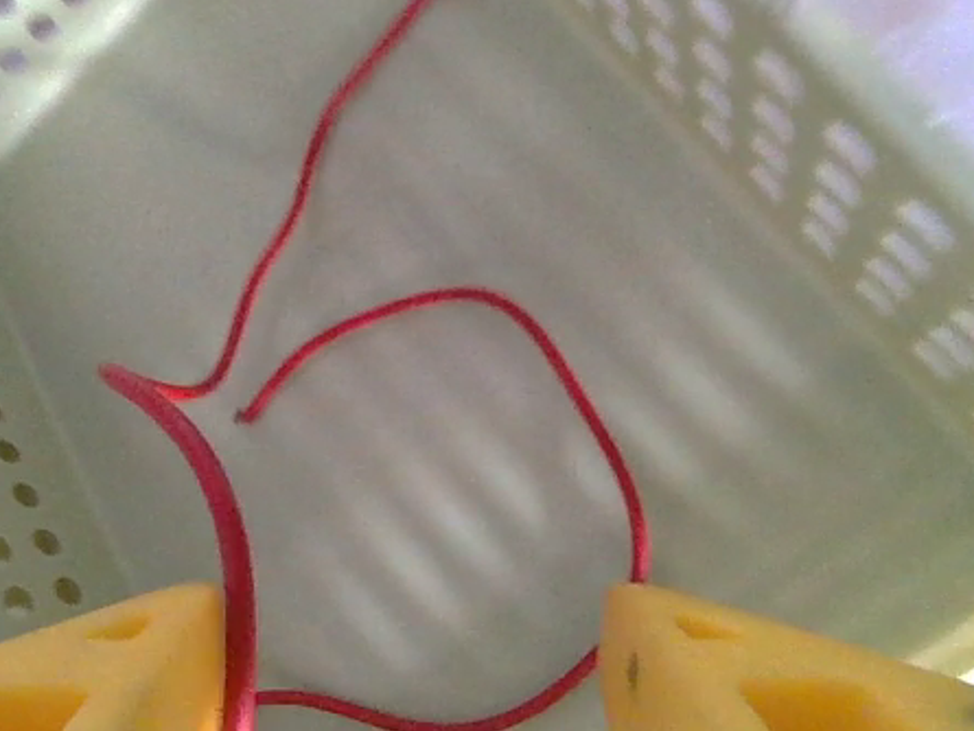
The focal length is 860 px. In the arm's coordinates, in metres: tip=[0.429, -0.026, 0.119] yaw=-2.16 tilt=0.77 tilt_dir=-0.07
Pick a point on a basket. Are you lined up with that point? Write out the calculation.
Basket: at (736, 141)
Spot straight below the gripper: (622, 548)
Offset right in the picture: about 0.032 m
Offset up in the picture: about 0.082 m
Picture right, in the arm's axes = (cos(yaw), sin(yaw)) = (cos(-2.16), sin(-2.16)) = (-0.556, -0.831)
Picture up, in the arm's axes = (-sin(yaw), cos(yaw)) = (0.831, -0.556)
Move = offset right * picture right + offset up * picture up = 0.032 * (-0.556, -0.831) + 0.082 * (0.831, -0.556) = (0.050, -0.072) m
Goal = tip + move = (0.429, -0.026) + (0.050, -0.072) = (0.479, -0.098) m
Distance to move = sqrt(0.050^2 + (-0.072)^2) = 0.088 m
Lined up (within 0.02 m)? 0.088 >= 0.02, so no
